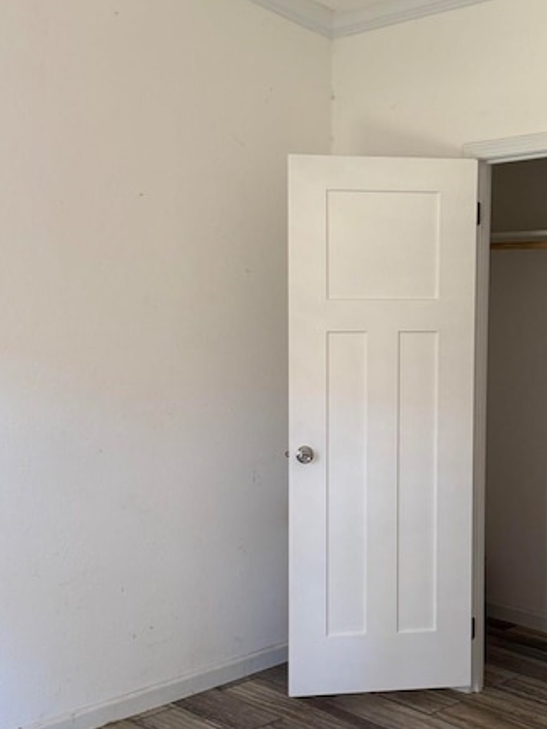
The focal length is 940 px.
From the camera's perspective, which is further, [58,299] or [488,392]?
[488,392]

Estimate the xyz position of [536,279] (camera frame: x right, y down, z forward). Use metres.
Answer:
(1.21, -0.39, 4.21)

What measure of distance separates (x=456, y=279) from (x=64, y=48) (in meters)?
1.57

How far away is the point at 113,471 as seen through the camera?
133 inches

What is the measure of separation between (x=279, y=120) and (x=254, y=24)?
379mm

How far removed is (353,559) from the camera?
3.54m

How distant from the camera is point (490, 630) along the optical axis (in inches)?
167

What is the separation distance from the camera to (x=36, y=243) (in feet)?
10.4

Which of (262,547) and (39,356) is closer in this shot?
(39,356)

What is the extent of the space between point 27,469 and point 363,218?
1.47 metres

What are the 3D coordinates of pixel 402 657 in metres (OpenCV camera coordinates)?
(0.50, 1.13, 3.55)

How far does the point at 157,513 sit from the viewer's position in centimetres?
352

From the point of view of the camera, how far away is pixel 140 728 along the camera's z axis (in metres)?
3.35

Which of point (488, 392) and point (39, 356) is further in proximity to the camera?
point (488, 392)

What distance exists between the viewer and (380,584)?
11.6ft

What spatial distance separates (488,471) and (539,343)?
674 millimetres

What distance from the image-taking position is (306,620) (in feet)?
11.6

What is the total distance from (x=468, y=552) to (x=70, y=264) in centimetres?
180

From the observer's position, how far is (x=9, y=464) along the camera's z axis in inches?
123

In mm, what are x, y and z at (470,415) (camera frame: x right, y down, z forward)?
(748, 196, 3501)

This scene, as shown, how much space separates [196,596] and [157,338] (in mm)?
1011
